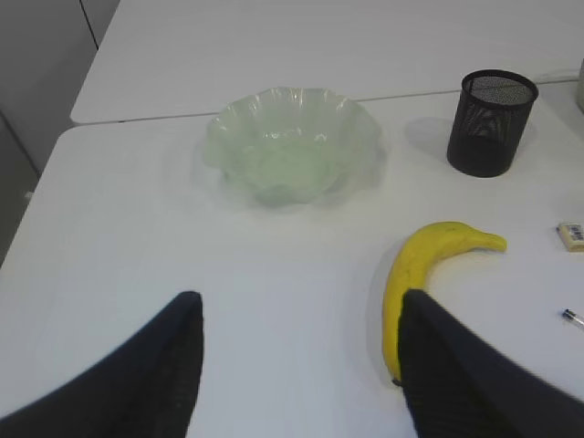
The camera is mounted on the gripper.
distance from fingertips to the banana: 36 centimeters
